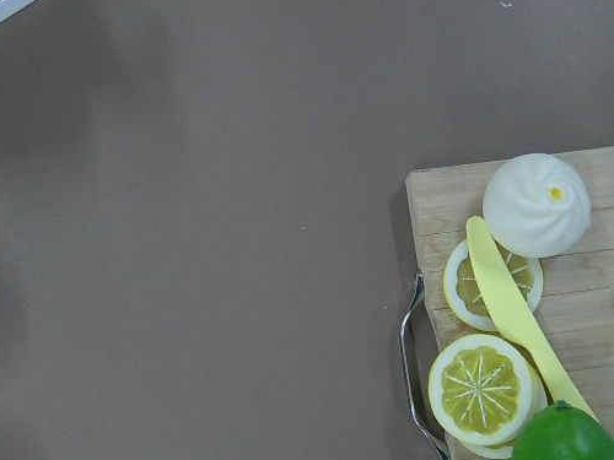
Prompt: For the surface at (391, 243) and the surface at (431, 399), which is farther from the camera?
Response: the surface at (391, 243)

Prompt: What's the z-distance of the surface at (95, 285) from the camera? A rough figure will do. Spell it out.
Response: thirty-five centimetres

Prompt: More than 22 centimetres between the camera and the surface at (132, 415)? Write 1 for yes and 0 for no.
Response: 1

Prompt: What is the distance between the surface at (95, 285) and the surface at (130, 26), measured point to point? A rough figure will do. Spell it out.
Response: seventeen centimetres

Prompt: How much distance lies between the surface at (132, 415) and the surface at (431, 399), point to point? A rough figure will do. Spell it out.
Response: eighteen centimetres

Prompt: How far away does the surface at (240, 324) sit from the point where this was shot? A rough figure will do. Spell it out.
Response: thirty-five centimetres

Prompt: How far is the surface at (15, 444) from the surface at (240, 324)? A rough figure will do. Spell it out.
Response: fifteen centimetres

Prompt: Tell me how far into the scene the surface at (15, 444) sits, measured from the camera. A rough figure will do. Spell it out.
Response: thirty-four centimetres

